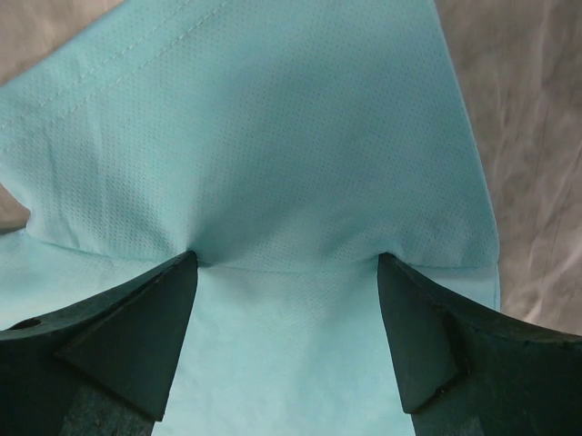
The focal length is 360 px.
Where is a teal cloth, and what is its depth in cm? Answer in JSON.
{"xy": [285, 140], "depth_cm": 12.6}
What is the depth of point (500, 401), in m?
0.060
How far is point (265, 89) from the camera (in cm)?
11.8
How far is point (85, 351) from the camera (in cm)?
7.2
